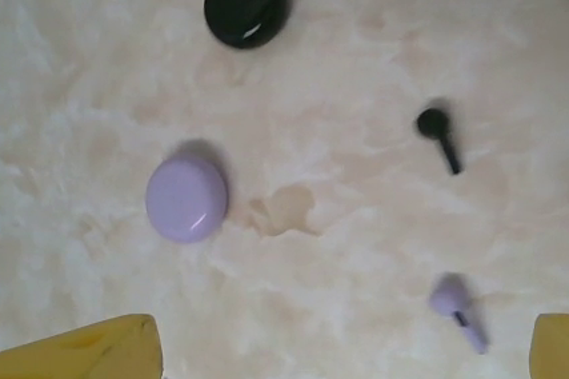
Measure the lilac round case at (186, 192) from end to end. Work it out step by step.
Real size ≈ 4.8 cm
Endpoints: (186, 154), (186, 242)
Size in the image = 242 - 154 = 88 px
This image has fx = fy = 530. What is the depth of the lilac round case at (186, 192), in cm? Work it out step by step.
Distance = focal length × real size / size in the image = 530 × 4.8 / 88 = 28.9 cm
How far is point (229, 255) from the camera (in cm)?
29.2
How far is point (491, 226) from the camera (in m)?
0.237
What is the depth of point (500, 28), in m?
0.241
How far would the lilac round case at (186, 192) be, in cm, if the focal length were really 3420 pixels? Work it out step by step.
Distance = focal length × real size / size in the image = 3420 × 4.8 / 88 = 186.5 cm
